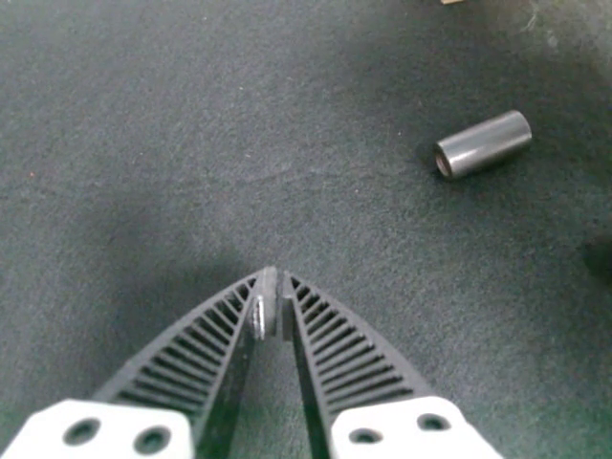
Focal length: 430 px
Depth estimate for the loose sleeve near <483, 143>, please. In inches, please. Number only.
6.7
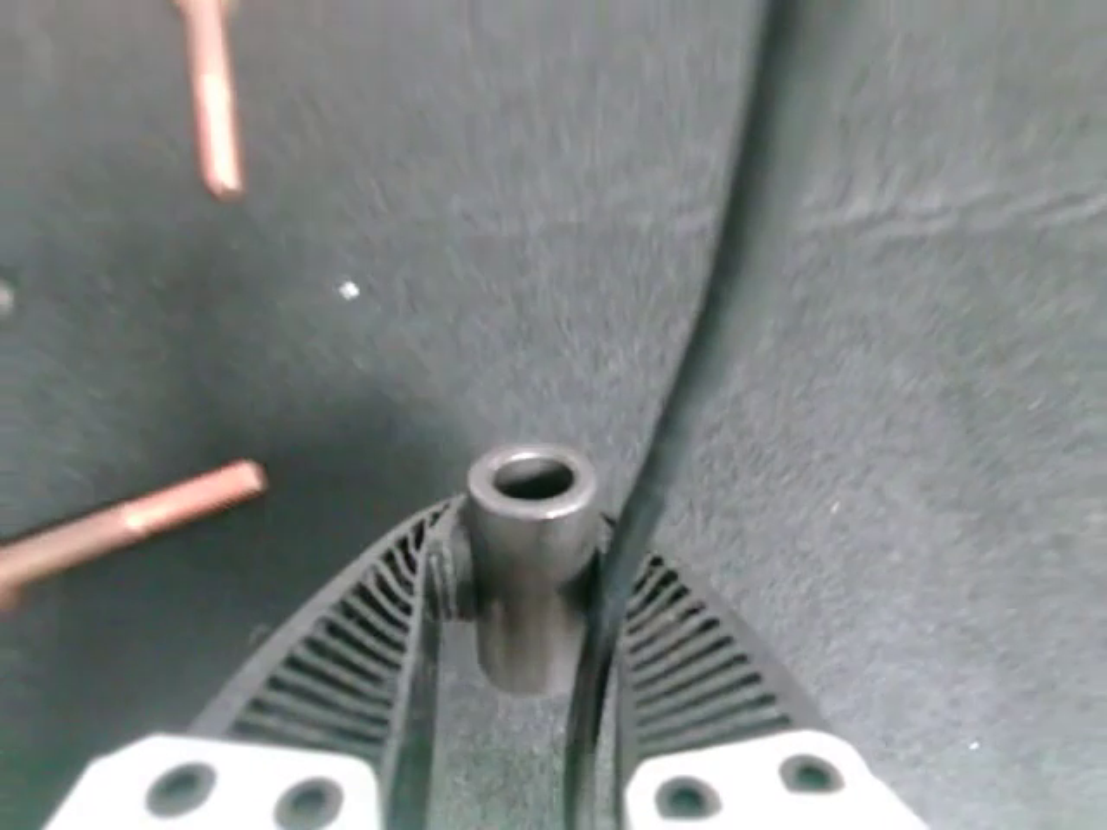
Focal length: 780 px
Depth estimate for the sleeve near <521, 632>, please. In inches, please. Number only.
4.6
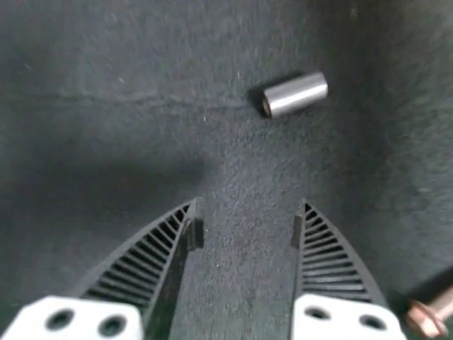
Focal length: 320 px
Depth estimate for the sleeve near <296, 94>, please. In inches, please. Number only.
7.1
